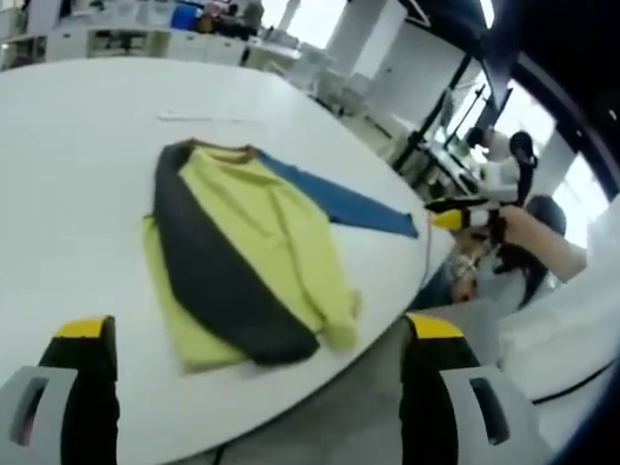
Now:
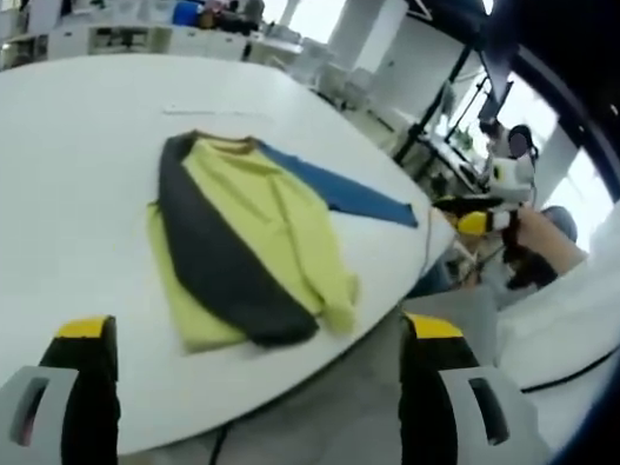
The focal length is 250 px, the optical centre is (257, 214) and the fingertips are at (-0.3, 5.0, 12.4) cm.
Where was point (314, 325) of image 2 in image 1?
[315, 343]
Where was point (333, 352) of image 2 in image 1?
[335, 369]
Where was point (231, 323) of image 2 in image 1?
[230, 342]
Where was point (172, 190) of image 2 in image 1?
[168, 201]
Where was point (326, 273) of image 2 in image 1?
[327, 288]
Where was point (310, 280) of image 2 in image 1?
[310, 296]
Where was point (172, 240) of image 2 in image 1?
[168, 255]
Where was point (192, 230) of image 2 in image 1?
[189, 244]
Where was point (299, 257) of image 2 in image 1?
[299, 272]
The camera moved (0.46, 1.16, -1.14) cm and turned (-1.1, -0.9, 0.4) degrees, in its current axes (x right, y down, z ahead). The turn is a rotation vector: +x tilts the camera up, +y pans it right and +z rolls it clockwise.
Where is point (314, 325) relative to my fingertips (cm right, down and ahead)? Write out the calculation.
Match in image 1: (315, 343)
Lens distortion: too large to triangulate
Depth by eye ≈ 26.9 cm
Right of the camera ≈ 6.7 cm
Down from the camera ≈ 13.2 cm
From the fingertips = (right, down, depth) - fingertips = (6.7, 13.2, 26.9) - (-0.3, 5.0, 12.4) = (7.0, 8.2, 14.5) cm
Between the fingers? no
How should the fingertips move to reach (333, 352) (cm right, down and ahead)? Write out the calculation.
Match in image 1: (335, 369)
Lens distortion: too large to triangulate
Depth by eye ≈ 26.2 cm
Right of the camera ≈ 9.3 cm
Down from the camera ≈ 16.9 cm
From the fingertips = (right, down, depth) - fingertips = (9.3, 16.9, 26.2) - (-0.3, 5.0, 12.4) = (9.6, 11.9, 13.8) cm
Between the fingers? no
